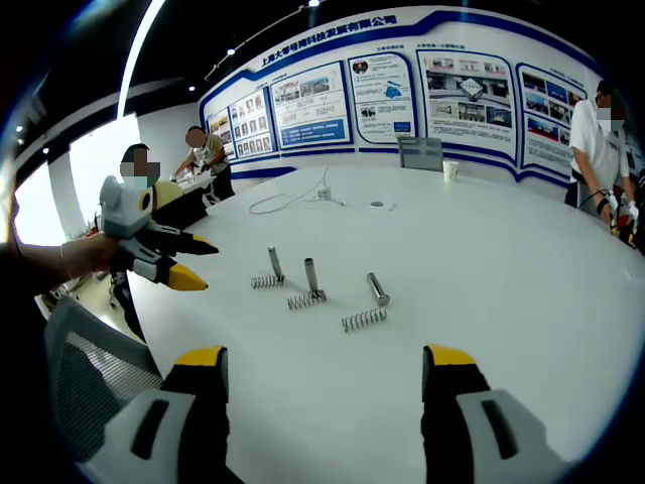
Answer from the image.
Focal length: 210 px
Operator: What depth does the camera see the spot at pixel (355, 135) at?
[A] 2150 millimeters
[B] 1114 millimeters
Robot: A
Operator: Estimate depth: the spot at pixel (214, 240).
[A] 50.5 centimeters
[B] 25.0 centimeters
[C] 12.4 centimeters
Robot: A
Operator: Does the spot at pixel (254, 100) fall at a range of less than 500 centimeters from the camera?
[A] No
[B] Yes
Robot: B
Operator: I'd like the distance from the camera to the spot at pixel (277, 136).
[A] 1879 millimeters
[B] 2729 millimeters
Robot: B
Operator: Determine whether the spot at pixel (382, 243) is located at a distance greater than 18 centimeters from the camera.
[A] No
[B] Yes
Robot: B
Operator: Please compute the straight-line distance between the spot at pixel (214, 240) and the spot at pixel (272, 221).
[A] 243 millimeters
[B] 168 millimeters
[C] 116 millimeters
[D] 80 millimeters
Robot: B
